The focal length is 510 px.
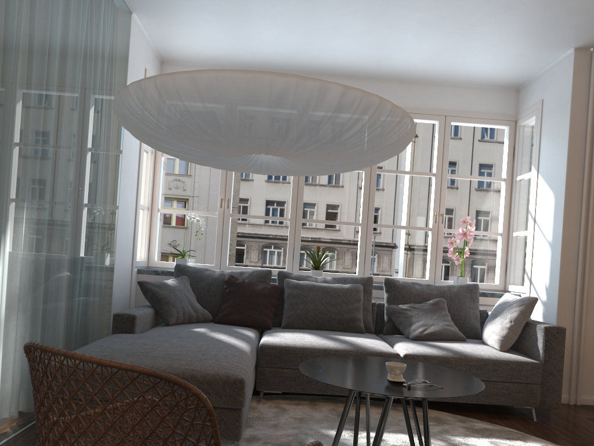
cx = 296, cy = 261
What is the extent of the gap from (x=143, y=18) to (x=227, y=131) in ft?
8.31

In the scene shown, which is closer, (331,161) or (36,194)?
(331,161)

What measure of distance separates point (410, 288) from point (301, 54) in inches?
88.6

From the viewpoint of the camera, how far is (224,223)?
4.90 m

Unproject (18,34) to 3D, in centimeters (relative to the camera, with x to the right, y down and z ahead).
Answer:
(-128, -104, 236)

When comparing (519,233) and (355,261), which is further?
(355,261)

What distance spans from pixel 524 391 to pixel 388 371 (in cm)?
167

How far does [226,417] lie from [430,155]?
54764 millimetres

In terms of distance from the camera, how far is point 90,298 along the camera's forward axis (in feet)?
11.4

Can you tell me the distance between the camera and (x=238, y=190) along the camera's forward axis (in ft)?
200

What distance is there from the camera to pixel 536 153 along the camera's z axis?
453 cm

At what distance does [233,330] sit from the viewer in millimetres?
3738

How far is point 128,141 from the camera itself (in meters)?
4.07

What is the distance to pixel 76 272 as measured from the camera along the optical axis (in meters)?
3.21

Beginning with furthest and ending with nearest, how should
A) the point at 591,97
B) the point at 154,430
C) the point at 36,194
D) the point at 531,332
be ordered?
the point at 591,97, the point at 531,332, the point at 36,194, the point at 154,430

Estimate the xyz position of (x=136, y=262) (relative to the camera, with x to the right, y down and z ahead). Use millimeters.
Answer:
(-1408, 10, 4487)

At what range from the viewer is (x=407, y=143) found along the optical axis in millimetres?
2498

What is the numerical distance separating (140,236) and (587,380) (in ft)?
98.9

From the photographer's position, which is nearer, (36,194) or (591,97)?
(36,194)

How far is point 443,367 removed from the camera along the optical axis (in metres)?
2.63

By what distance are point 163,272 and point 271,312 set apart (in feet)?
3.79

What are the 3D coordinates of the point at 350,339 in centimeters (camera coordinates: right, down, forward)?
(38, 56, 368)

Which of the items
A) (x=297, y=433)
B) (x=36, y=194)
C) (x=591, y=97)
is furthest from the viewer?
(x=591, y=97)
